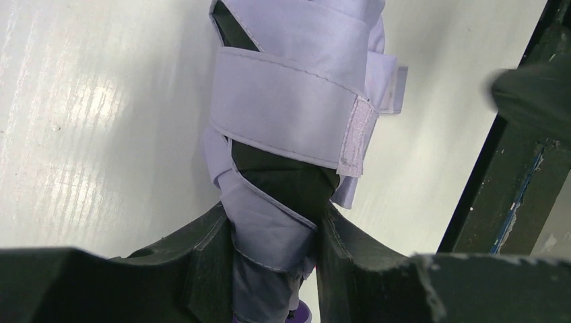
What's the spacing between the jaw tips and the strap at pixel (289, 114)? Roughly is fine.
63 mm.

